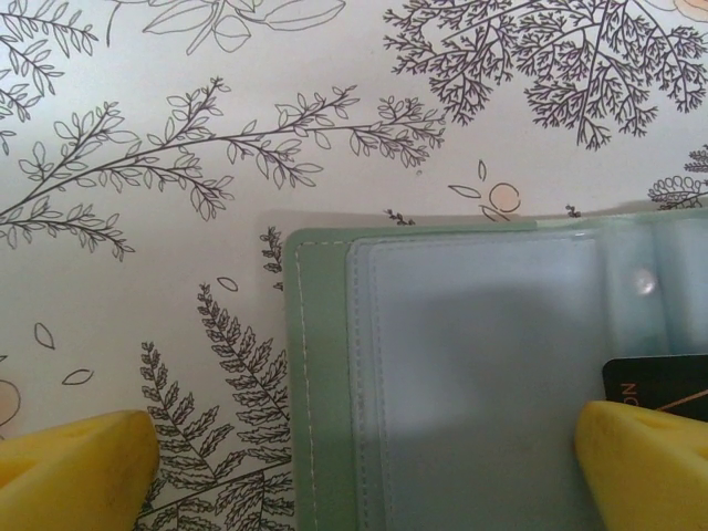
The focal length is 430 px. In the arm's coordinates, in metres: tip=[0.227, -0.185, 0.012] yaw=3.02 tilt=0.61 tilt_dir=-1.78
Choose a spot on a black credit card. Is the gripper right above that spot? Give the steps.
Black credit card: at (669, 384)
Going straight down, the gripper lands at: (366, 423)
Offset right in the picture ~ 0.063 m
Offset up in the picture ~ 0.008 m
Picture right, in the arm's axes = (cos(yaw), sin(yaw)) = (cos(3.02), sin(3.02)) = (-0.993, 0.121)
Picture up, in the arm's axes = (-sin(yaw), cos(yaw)) = (-0.121, -0.993)
Move = offset right * picture right + offset up * picture up = 0.063 * (-0.993, 0.121) + 0.008 * (-0.121, -0.993) = (-0.064, 0.000) m
Target = tip + move = (0.227, -0.185) + (-0.064, 0.000) = (0.163, -0.185) m
Distance to move = sqrt((-0.064)**2 + 0.000**2) = 0.064 m
Lined up (within 0.02 m)? 0.064 >= 0.02, so no
